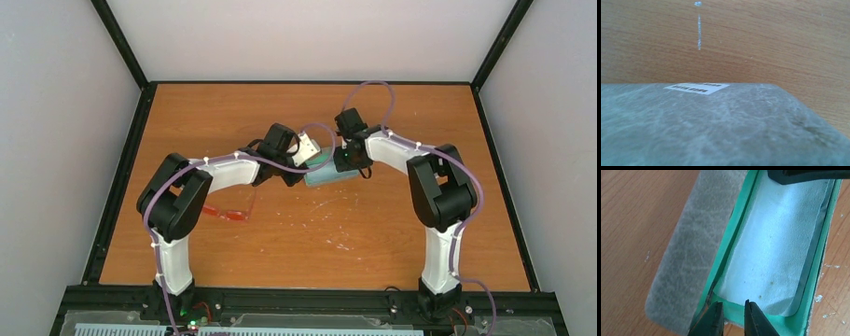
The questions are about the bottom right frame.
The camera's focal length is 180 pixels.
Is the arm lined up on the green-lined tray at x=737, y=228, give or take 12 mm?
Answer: No
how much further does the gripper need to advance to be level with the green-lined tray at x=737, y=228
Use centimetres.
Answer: I'd say 6.1 cm.
